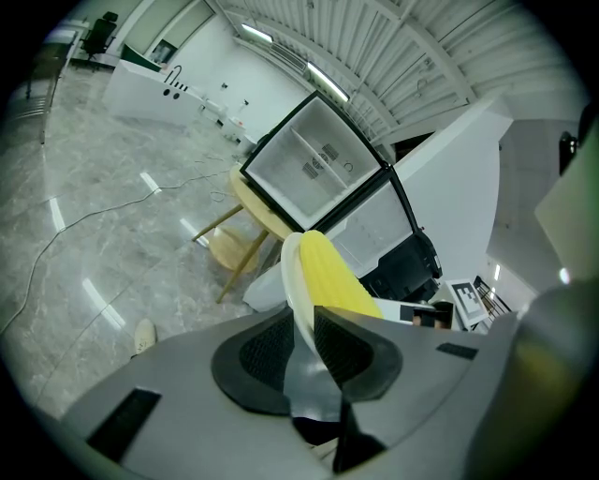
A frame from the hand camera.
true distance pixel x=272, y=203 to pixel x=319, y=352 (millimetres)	573
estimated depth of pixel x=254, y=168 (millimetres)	571
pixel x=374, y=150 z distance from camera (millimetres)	466
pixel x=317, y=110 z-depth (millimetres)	463
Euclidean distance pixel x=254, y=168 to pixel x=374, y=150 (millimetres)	510
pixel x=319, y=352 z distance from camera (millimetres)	99
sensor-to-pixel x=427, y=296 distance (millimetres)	1180
